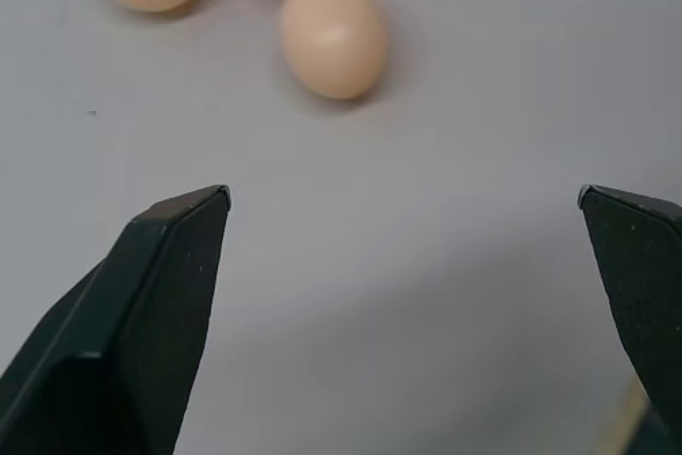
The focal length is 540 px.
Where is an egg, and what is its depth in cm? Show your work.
Position in the image: (333, 26)
Endpoints: (280, 36), (387, 36)
Size in the image = 387 - 280 = 107 px
True size ~ 3.8 cm
Distance = focal length * true size / size in the image = 540 * 3.8 / 107 = 19.2 cm
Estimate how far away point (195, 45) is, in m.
0.222
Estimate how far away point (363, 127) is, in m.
0.198
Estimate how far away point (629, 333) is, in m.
0.087
